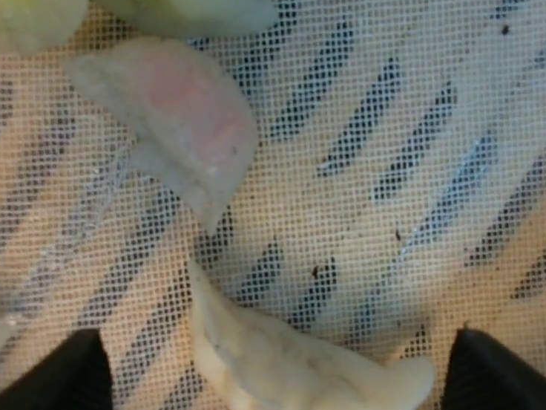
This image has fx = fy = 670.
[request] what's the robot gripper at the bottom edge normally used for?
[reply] It's used to grasp and move objects.
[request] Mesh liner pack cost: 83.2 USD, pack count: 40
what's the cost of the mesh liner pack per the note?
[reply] The mesh liner pack costs 83.2 USD.
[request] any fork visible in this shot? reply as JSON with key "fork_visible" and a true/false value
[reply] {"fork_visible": false}
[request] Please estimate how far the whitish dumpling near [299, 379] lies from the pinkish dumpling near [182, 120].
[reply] Around 0.06 meters.
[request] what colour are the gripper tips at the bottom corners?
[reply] Black
